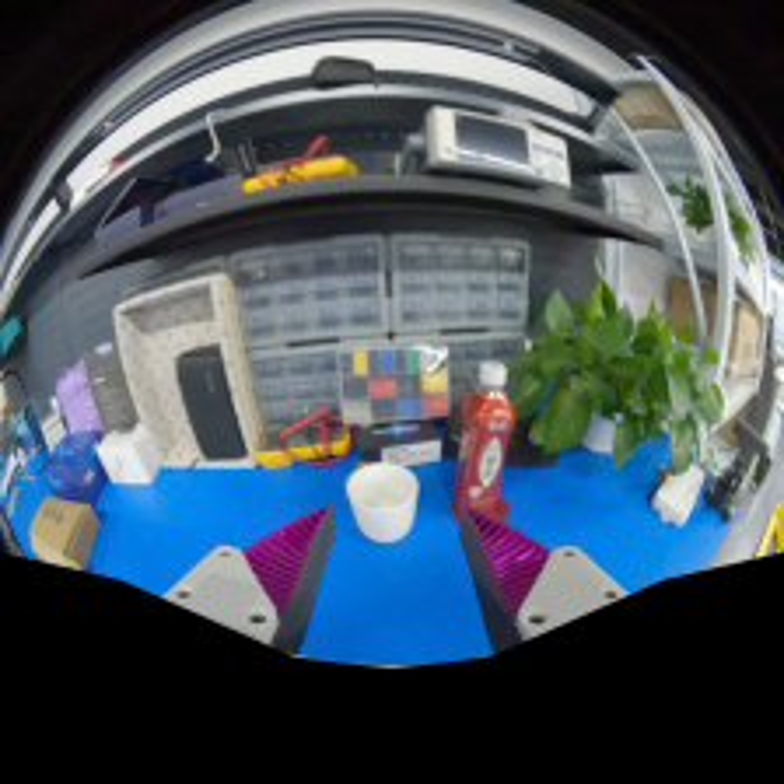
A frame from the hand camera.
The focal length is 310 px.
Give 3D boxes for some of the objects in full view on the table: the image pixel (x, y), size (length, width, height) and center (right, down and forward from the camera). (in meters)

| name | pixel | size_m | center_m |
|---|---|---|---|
| white cup | [383, 498] | [0.089, 0.082, 0.086] | [-0.012, 0.154, 0.387] |

